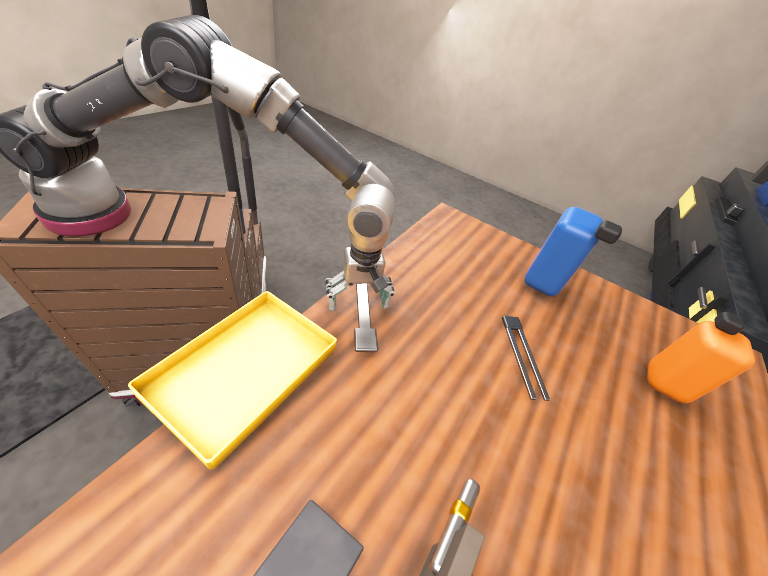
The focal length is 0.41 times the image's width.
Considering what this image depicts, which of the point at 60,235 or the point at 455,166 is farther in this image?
the point at 455,166

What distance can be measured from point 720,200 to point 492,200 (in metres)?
1.55

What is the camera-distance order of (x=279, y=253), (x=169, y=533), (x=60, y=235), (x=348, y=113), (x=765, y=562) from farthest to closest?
(x=348, y=113) → (x=279, y=253) → (x=60, y=235) → (x=765, y=562) → (x=169, y=533)

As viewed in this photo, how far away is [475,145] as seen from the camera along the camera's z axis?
3.30 m

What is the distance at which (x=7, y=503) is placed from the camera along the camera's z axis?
1.07m

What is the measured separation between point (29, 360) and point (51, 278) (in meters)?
0.93

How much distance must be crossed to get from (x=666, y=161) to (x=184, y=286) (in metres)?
3.34

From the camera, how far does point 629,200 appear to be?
2830 millimetres

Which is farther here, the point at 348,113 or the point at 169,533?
the point at 348,113

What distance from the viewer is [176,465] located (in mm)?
496

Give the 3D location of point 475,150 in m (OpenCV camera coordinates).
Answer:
(0.915, -1.375, 3.322)

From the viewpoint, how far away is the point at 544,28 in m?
2.56

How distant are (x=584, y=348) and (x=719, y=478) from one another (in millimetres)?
314

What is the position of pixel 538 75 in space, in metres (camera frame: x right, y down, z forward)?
(1.270, -1.746, 2.731)

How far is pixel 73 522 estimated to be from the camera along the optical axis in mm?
433

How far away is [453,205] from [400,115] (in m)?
1.34

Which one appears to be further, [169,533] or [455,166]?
[455,166]

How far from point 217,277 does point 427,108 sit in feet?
10.41

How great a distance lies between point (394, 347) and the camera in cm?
71.5

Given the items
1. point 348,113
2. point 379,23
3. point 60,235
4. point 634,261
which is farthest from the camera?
point 348,113

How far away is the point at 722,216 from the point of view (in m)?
1.86

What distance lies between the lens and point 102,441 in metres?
1.24

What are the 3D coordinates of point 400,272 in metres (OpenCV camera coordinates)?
(0.044, -0.042, 0.892)
